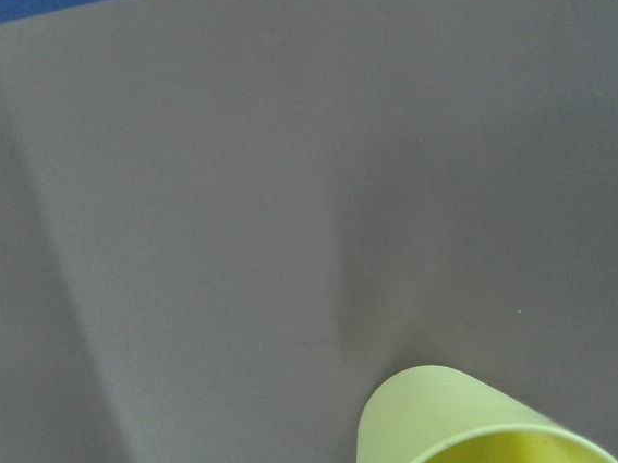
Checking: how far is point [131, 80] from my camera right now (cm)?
20 cm
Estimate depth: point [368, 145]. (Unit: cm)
20 cm
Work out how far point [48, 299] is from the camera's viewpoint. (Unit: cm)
20 cm
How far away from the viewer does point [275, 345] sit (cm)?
20 cm
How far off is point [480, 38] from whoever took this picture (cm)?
20 cm
